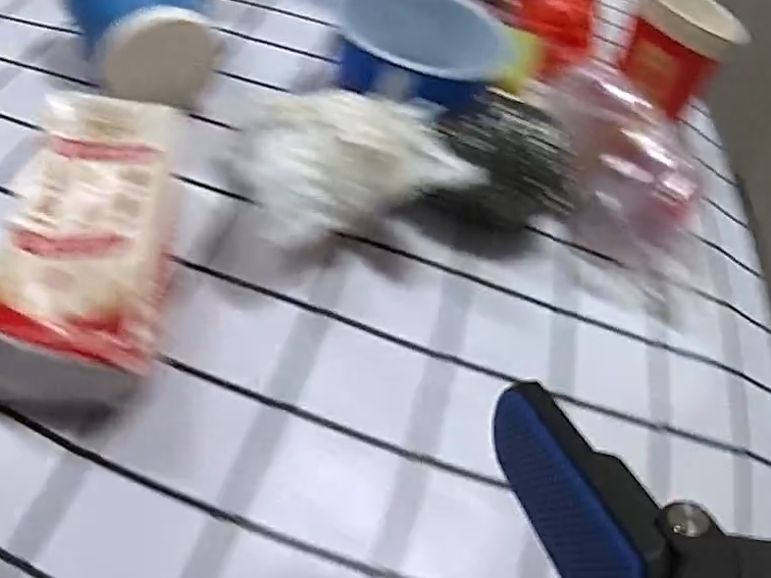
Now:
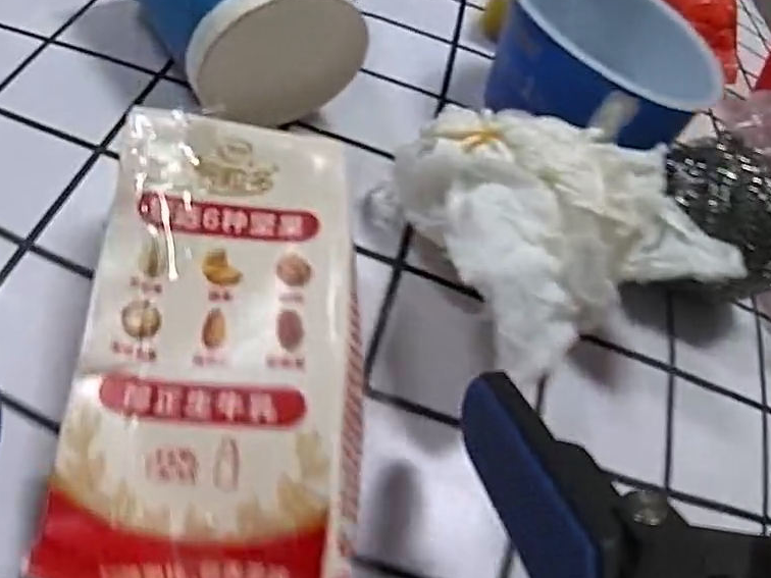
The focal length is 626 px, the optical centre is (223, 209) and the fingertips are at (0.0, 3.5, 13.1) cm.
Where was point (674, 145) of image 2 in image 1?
[456, 106]
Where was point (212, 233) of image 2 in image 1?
[88, 157]
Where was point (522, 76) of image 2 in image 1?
[337, 68]
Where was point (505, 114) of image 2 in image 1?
[313, 92]
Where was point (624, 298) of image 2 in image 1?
[409, 215]
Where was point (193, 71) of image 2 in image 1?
[104, 77]
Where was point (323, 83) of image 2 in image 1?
[186, 79]
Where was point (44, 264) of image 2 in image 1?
out of view
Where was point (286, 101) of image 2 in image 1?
[160, 92]
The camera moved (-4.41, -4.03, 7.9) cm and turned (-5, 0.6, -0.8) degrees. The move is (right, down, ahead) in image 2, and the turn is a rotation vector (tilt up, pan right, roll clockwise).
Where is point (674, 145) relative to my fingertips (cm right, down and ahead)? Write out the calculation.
Match in image 1: (456, 106)
Lens distortion: too large to triangulate
Estimated depth ≈ 14.8 cm
Right of the camera ≈ 13.2 cm
Down from the camera ≈ -1.9 cm
Offset = (right, down, depth) − fingertips = (13.2, -1.9, 14.8) − (0.0, 3.5, 13.1) = (13.2, -5.4, 1.7) cm
Between the fingers? no
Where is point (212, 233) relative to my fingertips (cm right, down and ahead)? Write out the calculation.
Match in image 1: (88, 157)
Lens distortion: small
Corrected for the turn = (88, 157) rotated by (5, -0.6, 0.8) degrees = (81, 99)
Disparity in y = 99 − 233 = -134 px
Pixels from centre = 99 − 209 = -110 px
Depth = (focal length × move down − pixels from centre × move ahead) ÷ disparity = (626 × (-4.03) − (-110) × 7.9) ÷ (-134) = (-2522.78 − (-869)) ÷ (-134) = -1653.78 ÷ (-134) = 12.3 cm
Right of the camera = (x − centre x) × depth ÷ focal length = (212 − 223) × 12.3 ÷ 626 = -0.2 cm
Down from the camera = (y − centre y) × depth ÷ focal length = (233 − 209) × 12.3 ÷ 626 = 0.5 cm
Offset = (right, down, depth) − fingertips = (-0.2, 0.5, 12.3) − (0.0, 3.5, 13.1) = (-0.2, -3.0, -0.8) cm
Between the fingers? no
